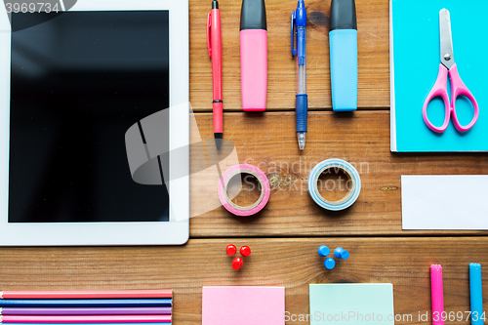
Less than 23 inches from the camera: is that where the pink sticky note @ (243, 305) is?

yep

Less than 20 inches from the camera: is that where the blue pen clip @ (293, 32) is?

yep

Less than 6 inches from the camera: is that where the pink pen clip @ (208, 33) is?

nope

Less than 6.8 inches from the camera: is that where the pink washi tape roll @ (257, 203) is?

nope

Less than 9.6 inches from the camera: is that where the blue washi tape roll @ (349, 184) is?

nope

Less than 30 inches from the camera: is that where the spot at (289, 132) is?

yep

